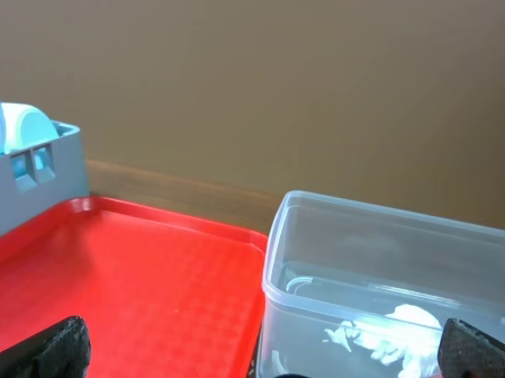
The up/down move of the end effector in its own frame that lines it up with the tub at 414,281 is 18.3 cm down.
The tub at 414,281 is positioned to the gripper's right.
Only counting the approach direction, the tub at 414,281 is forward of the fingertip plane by 26.7 cm.
